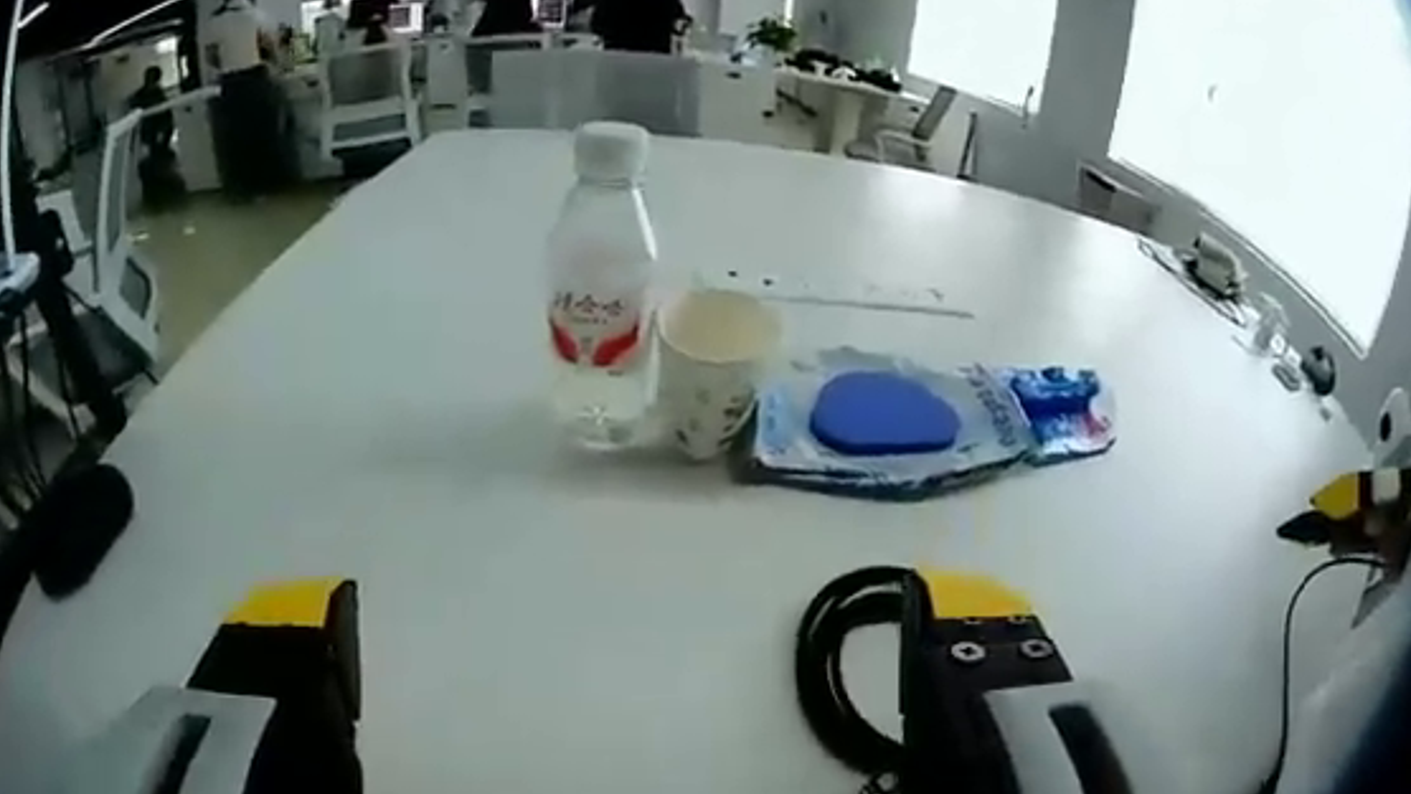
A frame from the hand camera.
Find the true width of the bottle at 600,249. Report lengths in centimeters.
Answer: 4.5 cm
which of the bottle at 600,249 and the blue disc at 864,414 does the camera see from farther away
Answer: the blue disc
